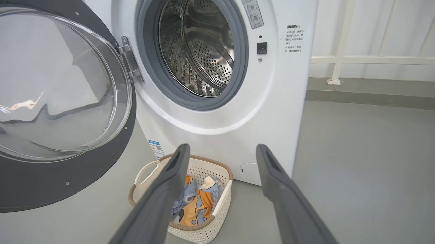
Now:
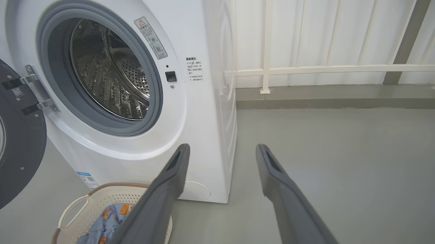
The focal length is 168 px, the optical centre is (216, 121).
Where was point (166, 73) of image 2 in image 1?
[257, 44]
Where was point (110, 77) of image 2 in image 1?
[182, 56]
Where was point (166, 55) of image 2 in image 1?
[262, 24]
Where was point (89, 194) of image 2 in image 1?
[159, 160]
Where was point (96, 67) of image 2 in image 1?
[171, 46]
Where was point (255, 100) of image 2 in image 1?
[321, 90]
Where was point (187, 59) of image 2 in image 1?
[288, 27]
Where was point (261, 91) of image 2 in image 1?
[329, 81]
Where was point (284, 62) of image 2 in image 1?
[363, 50]
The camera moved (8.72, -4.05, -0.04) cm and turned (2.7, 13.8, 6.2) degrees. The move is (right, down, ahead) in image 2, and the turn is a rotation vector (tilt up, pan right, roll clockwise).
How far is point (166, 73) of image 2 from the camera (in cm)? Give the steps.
Same point in image 1: (257, 44)
Lens distortion: small
Corrected for the turn = (257, 44) rotated by (-2.7, -13.8, -6.2) degrees = (208, 53)
Shift in x = 208 - 166 = 42 px
Pixels from centre = 208 - 216 = -8 px
Depth = (focal length × move right - pixels from centre × move ahead) / shift = (168 × 8.72 - (-8) × (-0.04)) / 42 = (1464.96 - 0.32) / 42 = 1464.64 / 42 = 34.9 cm
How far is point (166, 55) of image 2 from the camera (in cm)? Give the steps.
Same point in image 1: (262, 24)
Lens distortion: small
Corrected for the turn = (262, 24) rotated by (-2.7, -13.8, -6.2) degrees = (210, 35)
Shift in x = 210 - 166 = 44 px
Pixels from centre = 210 - 216 = -6 px
Depth = (focal length × move right - pixels from centre × move ahead) / shift = (168 × 8.72 - (-6) × (-0.04)) / 44 = (1464.96 - 0.24) / 44 = 1464.72 / 44 = 33.3 cm
